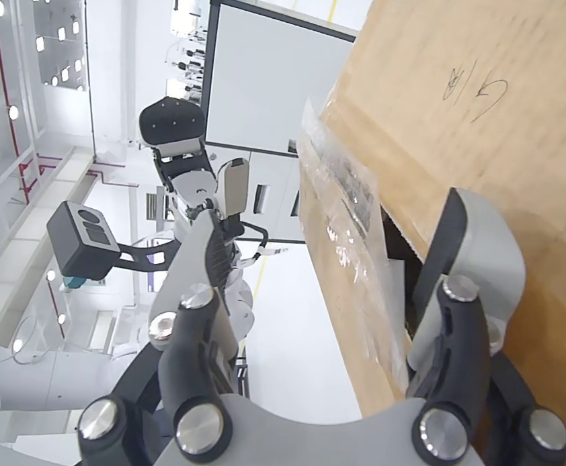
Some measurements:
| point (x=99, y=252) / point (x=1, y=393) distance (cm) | 40.5 |
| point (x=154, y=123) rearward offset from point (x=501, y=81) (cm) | 17.5 |
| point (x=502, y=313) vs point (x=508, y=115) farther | point (x=508, y=115) |
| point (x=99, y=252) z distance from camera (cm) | 28.3 |
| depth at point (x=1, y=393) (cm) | 51.7 |
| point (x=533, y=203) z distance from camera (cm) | 10.9 |
